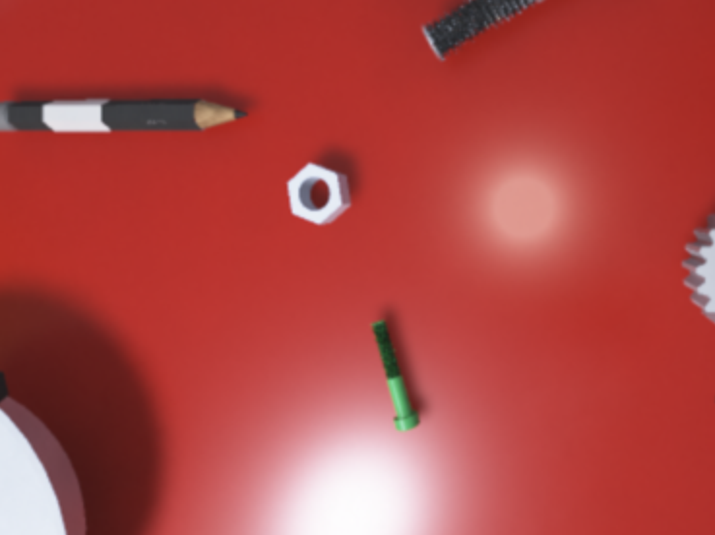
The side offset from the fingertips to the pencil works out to 96 mm left.
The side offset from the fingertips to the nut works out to 30 mm left.
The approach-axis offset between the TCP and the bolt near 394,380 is 78 mm.
